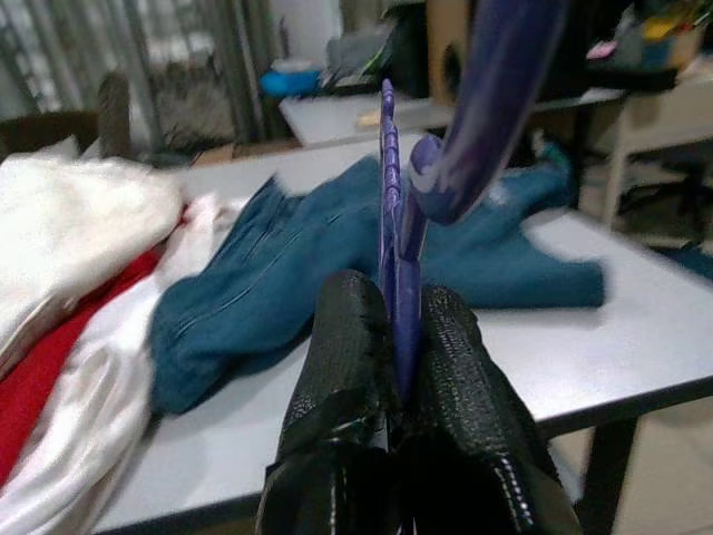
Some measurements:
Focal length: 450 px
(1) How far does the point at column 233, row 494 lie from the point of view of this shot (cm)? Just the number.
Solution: 21.1
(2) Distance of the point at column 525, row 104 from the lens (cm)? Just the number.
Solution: 4.9
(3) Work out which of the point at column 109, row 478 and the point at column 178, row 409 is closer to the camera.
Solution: point at column 109, row 478
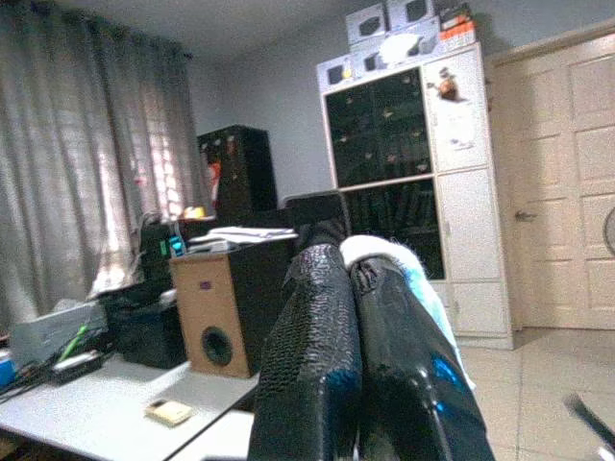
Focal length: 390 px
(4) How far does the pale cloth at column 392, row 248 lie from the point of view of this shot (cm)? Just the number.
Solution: 9.1
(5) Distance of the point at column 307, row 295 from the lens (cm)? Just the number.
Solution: 7.2
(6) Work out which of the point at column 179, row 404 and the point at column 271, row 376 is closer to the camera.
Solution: point at column 271, row 376
